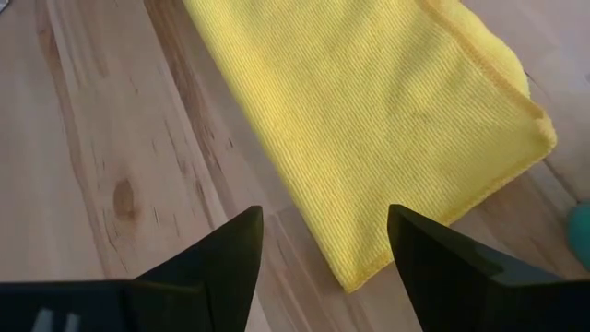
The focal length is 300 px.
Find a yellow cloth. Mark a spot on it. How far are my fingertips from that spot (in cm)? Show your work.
Where the fingertips would meet: at (327, 218), depth ~ 10.9 cm
Yellow cloth: at (378, 83), depth ~ 18.4 cm
Forward = object depth - fingertip depth = 18.4 - 10.9 = 7.5 cm
Right of the fingertips ~ 3.8 cm
Down from the fingertips ~ -7.1 cm
Total distance = sqrt(forward**2 + right**2 + down**2) = sqrt(7.5**2 + 3.8**2 + (-7.1)**2) = 11.0 cm
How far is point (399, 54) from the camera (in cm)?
18.4
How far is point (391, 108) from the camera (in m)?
0.178
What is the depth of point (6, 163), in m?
0.239
